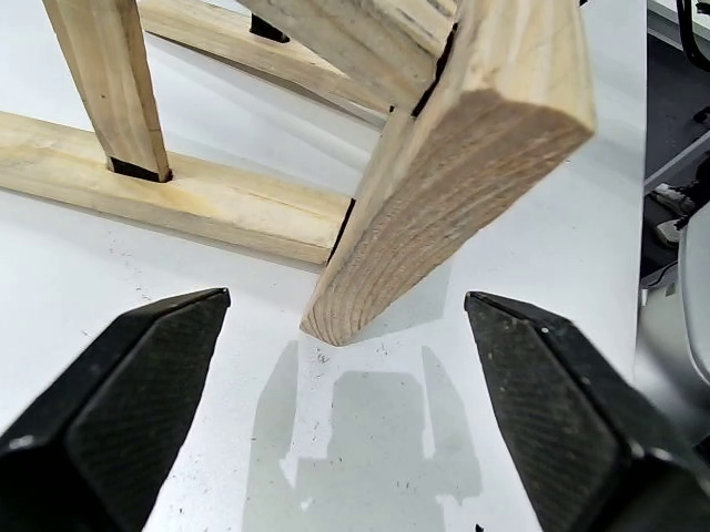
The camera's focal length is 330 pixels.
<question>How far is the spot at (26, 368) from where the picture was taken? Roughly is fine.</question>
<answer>Estimated at 0.14 m.</answer>
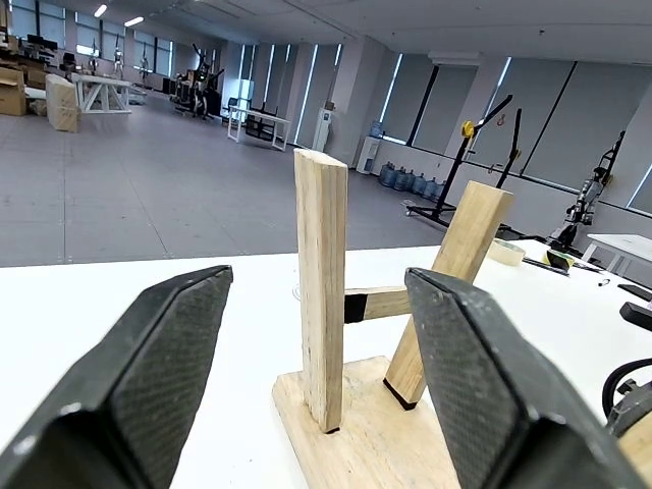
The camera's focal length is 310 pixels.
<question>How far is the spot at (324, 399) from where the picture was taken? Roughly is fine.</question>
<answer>Estimated at 0.24 m.</answer>
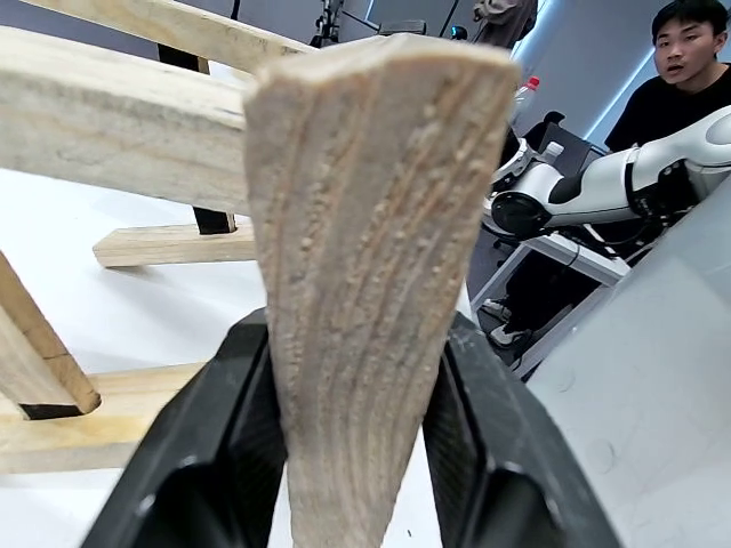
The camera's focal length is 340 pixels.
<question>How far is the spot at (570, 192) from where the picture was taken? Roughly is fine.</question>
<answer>Estimated at 0.39 m.</answer>
